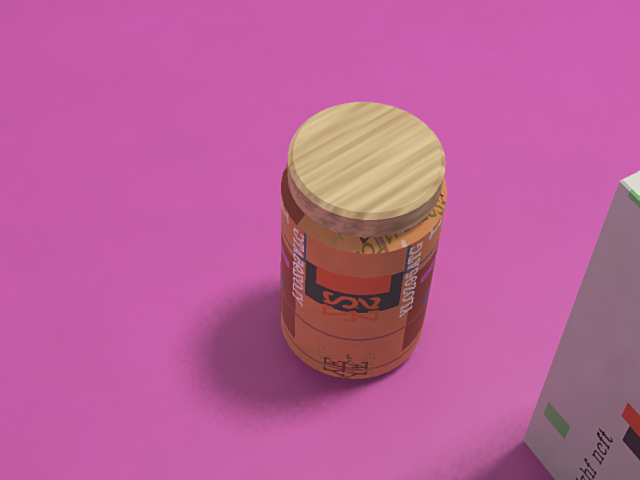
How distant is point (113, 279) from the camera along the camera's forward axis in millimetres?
552

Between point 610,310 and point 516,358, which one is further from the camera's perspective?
point 516,358

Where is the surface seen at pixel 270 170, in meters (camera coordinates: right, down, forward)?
(-0.027, -0.038, 0.599)

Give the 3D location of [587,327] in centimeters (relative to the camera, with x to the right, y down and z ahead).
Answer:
(10.0, 3.3, 41.5)

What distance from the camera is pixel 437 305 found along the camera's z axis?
1.797 feet

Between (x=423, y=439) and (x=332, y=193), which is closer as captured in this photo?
(x=332, y=193)

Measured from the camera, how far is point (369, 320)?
1.560 ft

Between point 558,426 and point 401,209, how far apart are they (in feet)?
0.398

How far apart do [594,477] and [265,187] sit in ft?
0.763

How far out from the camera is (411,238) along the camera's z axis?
17.36 inches

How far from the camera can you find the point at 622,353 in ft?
1.316

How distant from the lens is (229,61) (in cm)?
65.0

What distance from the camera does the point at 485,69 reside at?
65.2 centimetres

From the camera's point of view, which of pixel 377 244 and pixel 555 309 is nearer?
pixel 377 244

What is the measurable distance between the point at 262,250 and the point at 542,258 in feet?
0.471

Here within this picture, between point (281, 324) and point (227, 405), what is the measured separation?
4.7 cm

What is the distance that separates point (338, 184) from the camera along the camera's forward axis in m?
0.433
